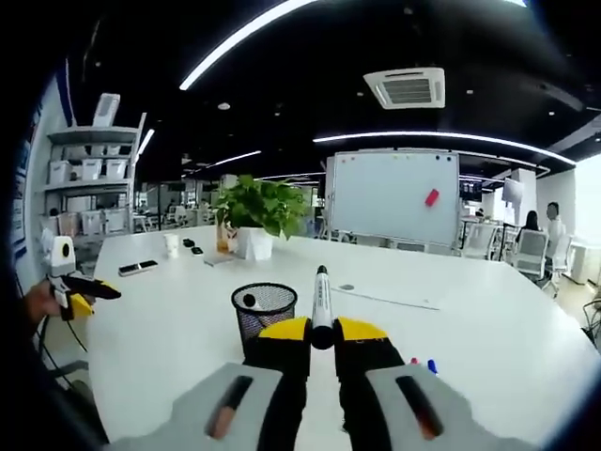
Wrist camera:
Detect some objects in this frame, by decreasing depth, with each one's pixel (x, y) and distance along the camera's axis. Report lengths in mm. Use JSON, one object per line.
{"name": "whiteboard", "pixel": [413, 194], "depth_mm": 1138}
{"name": "red whiteboard eraser", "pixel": [434, 194], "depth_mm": 1061}
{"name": "green potted plant", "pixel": [259, 210], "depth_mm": 661}
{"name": "white paper cup", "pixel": [172, 241], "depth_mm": 651}
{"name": "black mesh pen holder", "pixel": [254, 315], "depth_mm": 207}

